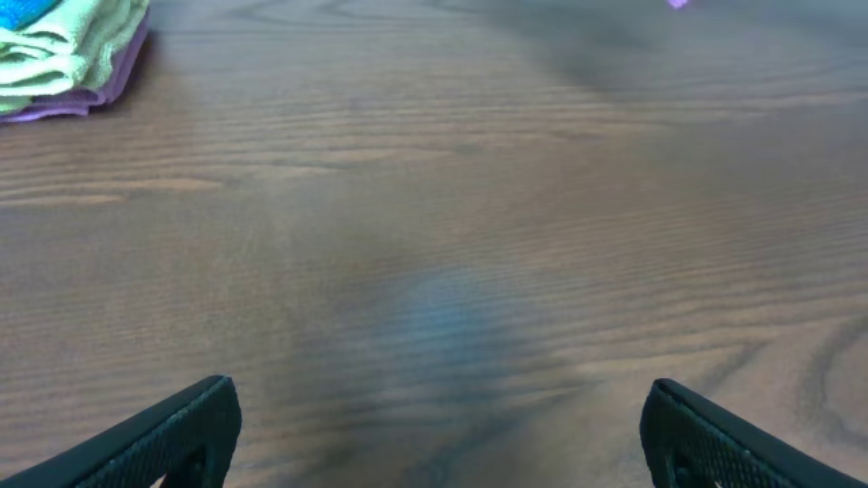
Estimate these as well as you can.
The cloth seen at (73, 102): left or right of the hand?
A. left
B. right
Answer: A.
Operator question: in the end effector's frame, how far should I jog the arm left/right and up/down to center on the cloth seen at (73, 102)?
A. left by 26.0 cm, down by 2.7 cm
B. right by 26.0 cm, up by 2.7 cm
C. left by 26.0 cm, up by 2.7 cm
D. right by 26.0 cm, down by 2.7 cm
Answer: C.
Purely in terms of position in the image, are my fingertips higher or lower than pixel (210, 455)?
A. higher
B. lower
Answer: A.
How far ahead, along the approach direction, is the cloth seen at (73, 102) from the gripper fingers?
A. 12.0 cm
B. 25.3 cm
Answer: B.
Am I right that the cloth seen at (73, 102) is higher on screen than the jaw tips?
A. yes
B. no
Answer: A.
